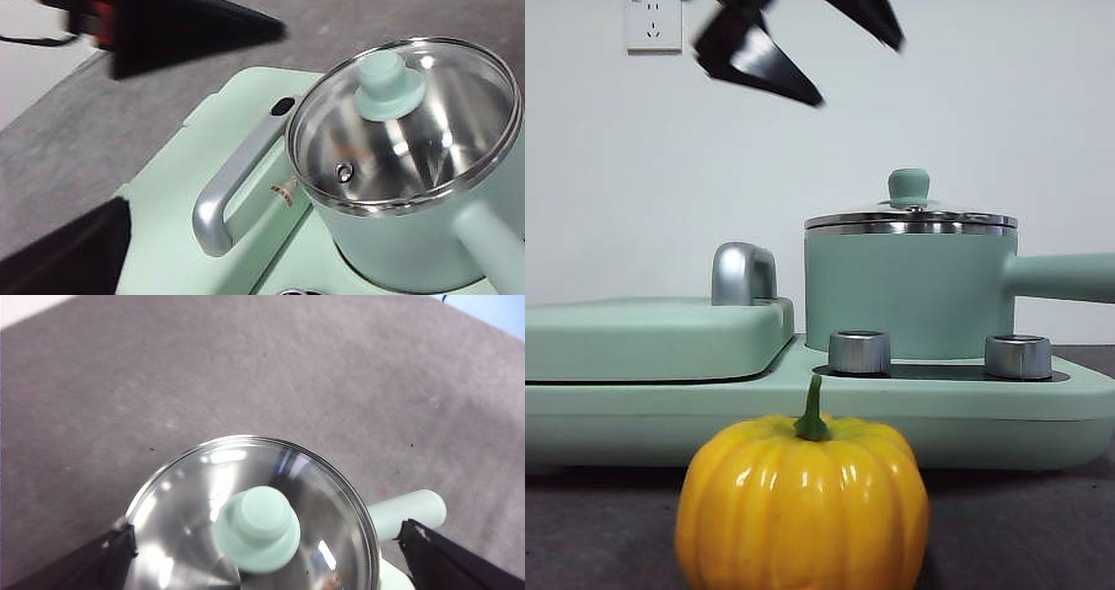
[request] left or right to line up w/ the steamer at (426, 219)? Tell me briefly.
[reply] Right, that's it.
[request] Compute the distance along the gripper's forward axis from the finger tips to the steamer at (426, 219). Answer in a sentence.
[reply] I'd say 17.8cm.
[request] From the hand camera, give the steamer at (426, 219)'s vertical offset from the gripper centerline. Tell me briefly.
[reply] Should be 12.7cm down.
